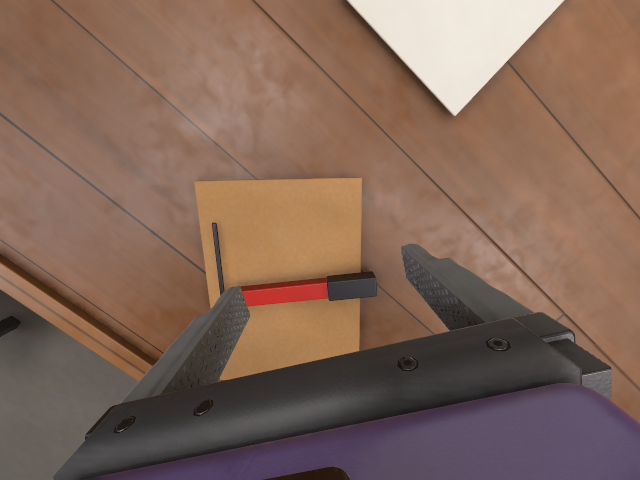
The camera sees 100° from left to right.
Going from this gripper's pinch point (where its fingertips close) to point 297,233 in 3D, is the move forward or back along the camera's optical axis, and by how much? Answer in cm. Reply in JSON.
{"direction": "forward", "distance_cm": 14.9}

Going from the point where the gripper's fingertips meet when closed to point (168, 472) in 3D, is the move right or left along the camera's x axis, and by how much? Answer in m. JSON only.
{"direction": "left", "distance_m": 0.031}

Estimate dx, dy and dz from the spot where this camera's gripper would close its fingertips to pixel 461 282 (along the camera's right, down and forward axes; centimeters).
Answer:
(5.7, -1.1, -7.2)

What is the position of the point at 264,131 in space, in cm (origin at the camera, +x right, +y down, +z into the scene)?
(-6.4, -12.6, 31.2)

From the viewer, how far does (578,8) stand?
0.921 feet

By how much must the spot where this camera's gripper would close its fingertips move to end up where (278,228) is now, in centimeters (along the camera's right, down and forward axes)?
(-5.3, -4.3, 14.8)

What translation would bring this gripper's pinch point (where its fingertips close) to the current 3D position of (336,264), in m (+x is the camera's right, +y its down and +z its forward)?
(0.019, 0.002, 0.158)

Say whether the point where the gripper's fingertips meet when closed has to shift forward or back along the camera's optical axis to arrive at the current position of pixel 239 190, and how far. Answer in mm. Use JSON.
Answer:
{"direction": "forward", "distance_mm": 137}

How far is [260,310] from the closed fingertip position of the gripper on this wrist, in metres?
0.203

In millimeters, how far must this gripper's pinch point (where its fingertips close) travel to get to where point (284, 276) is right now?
171

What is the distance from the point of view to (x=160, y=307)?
36.7cm

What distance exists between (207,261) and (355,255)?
0.188 metres

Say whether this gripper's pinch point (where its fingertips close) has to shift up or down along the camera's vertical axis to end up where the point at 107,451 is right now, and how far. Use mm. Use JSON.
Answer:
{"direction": "down", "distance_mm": 19}

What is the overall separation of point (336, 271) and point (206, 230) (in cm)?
17.0

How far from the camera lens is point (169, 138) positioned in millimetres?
314

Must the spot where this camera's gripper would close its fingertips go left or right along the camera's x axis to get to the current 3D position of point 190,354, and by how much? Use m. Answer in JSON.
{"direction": "left", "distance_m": 0.057}

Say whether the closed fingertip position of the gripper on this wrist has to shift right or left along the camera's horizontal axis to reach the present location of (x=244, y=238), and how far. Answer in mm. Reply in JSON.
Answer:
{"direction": "left", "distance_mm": 96}

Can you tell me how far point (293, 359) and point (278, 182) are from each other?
0.243 metres

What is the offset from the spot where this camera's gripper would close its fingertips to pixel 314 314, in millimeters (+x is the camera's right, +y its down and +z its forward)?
(-10, 71, 176)

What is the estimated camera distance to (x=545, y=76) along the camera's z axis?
296 millimetres
